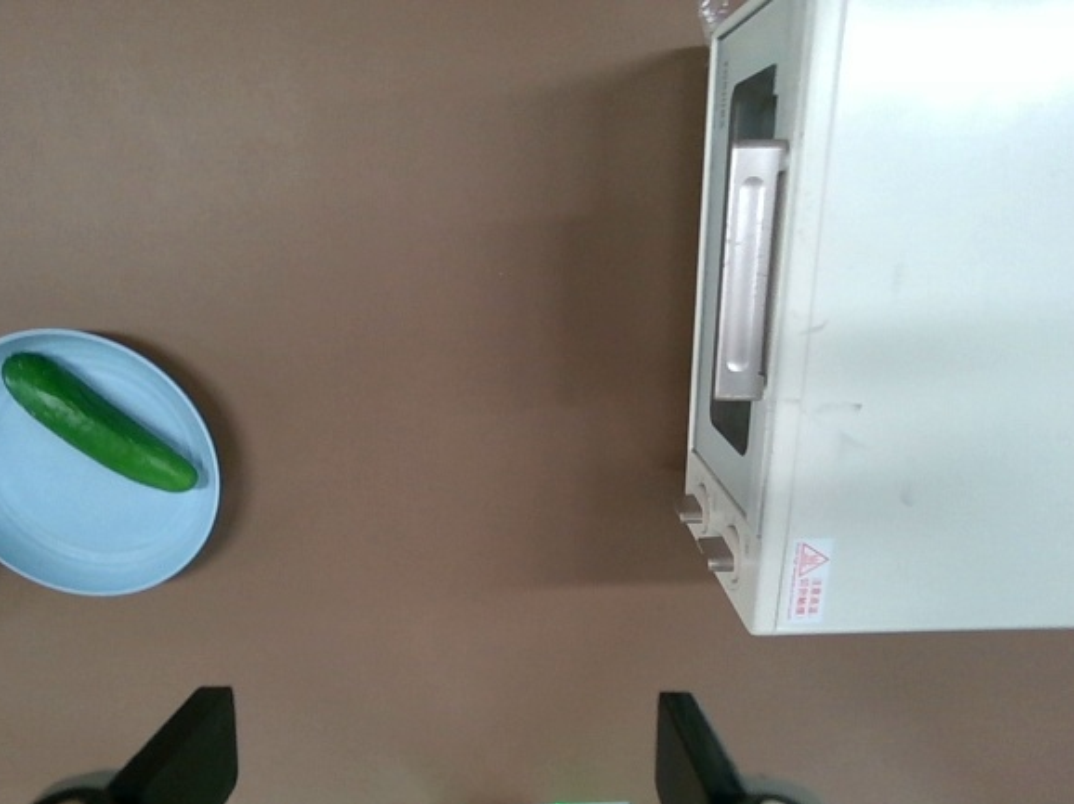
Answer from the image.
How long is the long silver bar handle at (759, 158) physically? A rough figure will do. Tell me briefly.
13 centimeters end to end.
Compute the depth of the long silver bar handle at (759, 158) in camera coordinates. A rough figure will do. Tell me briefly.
Approximately 35 centimeters.
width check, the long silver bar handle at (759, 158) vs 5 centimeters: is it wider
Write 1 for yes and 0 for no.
0
